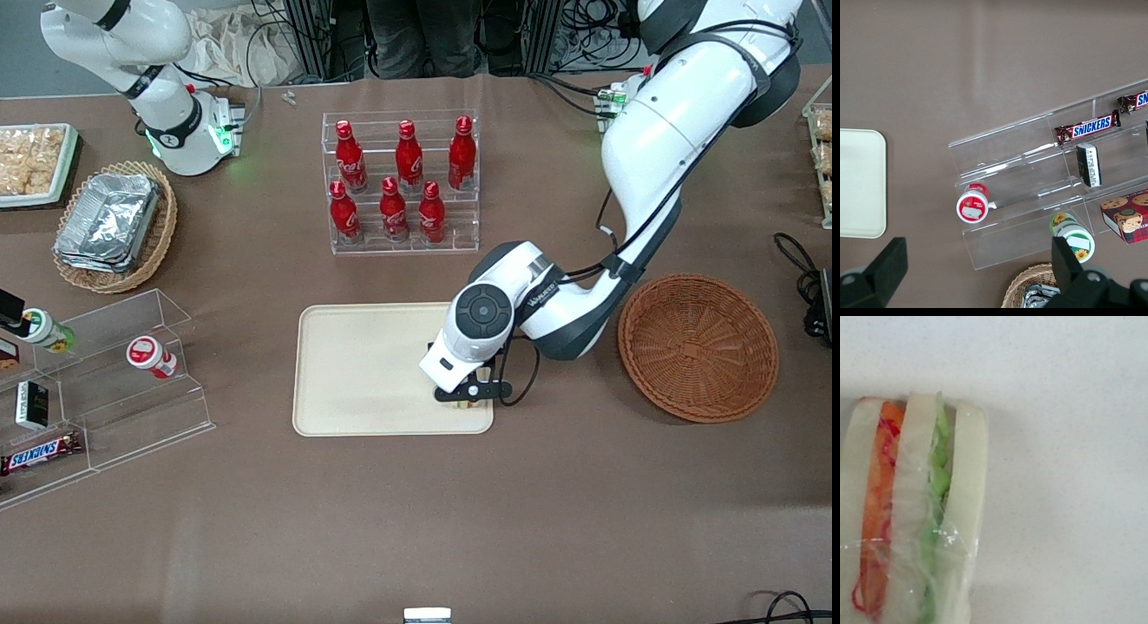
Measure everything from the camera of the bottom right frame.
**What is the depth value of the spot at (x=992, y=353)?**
Roughly 19.0 cm from the viewpoint.

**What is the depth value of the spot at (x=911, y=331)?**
Roughly 18.5 cm from the viewpoint.

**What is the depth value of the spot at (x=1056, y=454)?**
Roughly 20.2 cm from the viewpoint.

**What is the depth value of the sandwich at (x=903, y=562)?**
Roughly 12.2 cm from the viewpoint.

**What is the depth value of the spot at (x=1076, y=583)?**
Roughly 21.6 cm from the viewpoint.

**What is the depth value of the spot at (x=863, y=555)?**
Roughly 12.4 cm from the viewpoint.

